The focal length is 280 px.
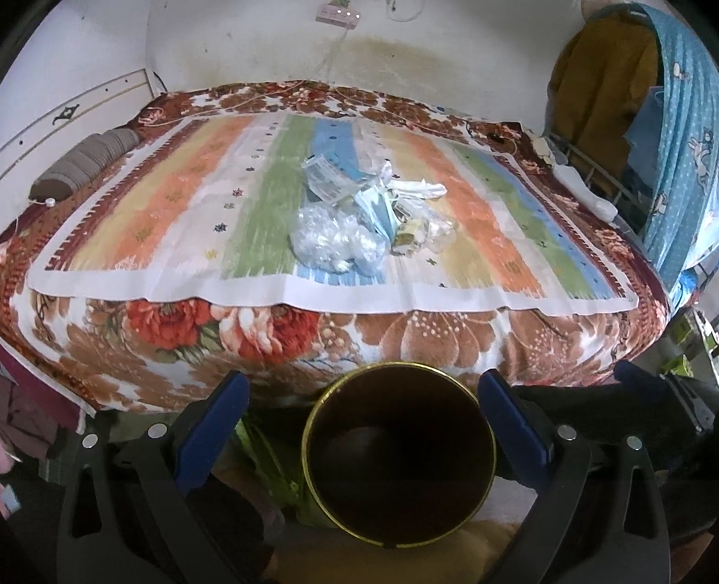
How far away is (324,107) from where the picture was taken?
0.955 m

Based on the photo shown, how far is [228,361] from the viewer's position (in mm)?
322

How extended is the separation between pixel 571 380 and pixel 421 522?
1.457 feet

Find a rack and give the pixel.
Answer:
[635,129]

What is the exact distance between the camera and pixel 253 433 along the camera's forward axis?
0.552 meters

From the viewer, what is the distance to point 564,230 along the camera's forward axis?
0.667 meters

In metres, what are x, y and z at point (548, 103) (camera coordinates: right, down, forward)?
(1.042, -1.056, 1.037)

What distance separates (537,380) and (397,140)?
804 millimetres

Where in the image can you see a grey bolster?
(84,161)

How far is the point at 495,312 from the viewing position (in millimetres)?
379

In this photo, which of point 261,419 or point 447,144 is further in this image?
point 447,144

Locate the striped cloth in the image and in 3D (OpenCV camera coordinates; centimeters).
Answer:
(175, 212), at (-32.9, -14.2, 41.2)

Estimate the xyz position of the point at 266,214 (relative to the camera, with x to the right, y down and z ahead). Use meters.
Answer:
(-0.156, -0.130, 0.444)

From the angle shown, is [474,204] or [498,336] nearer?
[498,336]

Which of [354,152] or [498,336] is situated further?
[354,152]

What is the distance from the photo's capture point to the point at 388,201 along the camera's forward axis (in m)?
0.440

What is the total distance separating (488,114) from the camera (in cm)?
115.0

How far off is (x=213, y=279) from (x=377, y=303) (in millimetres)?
217

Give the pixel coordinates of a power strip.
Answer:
(337, 12)

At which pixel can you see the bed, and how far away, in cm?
(313, 340), 32.4 cm

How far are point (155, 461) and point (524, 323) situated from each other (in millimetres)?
460

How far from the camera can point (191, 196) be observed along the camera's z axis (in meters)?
0.452
